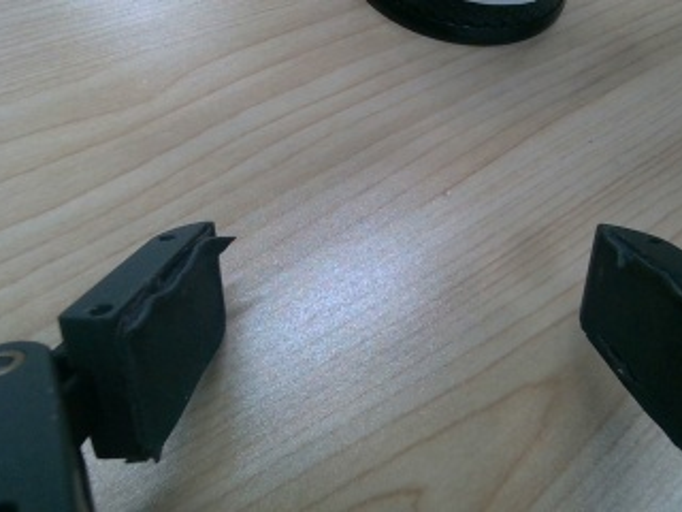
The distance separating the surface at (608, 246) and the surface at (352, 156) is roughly 7.1cm.
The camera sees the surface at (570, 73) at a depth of 15.2cm.
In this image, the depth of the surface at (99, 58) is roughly 14.3cm.
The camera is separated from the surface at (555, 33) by 16.1cm.
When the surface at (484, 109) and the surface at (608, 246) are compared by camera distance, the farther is the surface at (484, 109).
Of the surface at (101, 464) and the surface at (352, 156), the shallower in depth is the surface at (101, 464).
